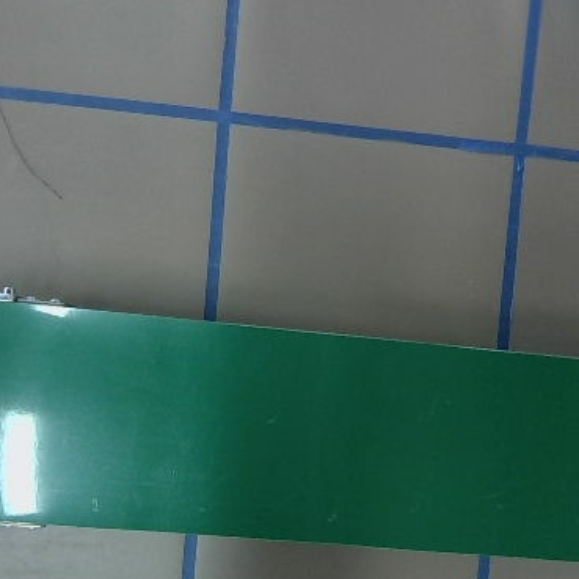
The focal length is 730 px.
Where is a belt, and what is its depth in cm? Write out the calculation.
Location: (325, 457)
Opposite edges: (327, 541), (341, 336)
Apparent span = sqrt((341 - 327)^2 + (541 - 336)^2) = 205 px
Real span ≈ 14.5 cm
Distance = focal length * real span / apparent span = 730 * 14.5 / 205 = 51.6 cm
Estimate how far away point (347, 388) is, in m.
0.512
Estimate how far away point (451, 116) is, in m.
0.595
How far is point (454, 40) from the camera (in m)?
0.594
